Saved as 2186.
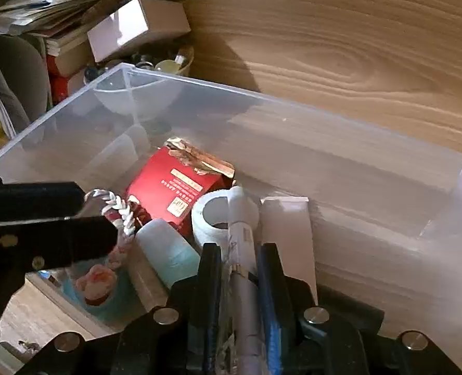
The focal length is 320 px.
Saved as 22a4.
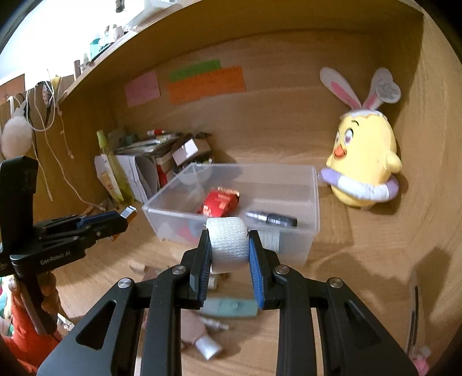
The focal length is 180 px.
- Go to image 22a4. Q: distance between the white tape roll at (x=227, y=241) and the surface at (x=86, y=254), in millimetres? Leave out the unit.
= 380
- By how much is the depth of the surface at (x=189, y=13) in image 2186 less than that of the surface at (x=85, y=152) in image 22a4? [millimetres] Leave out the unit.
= 128
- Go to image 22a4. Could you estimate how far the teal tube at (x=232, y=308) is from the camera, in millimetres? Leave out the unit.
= 171
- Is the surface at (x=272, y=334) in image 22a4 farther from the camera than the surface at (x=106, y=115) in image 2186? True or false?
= false
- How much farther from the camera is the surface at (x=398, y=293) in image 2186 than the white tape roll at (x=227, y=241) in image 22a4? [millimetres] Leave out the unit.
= 62
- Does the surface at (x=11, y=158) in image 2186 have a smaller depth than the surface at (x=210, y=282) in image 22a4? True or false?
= true
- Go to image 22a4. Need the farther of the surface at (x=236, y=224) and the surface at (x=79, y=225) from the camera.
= surface at (x=79, y=225)
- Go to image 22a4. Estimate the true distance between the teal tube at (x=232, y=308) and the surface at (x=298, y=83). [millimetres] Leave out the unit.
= 413
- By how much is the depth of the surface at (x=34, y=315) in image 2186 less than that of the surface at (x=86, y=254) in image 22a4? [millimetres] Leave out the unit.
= 122
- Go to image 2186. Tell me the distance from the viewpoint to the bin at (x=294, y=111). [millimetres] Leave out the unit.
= 184
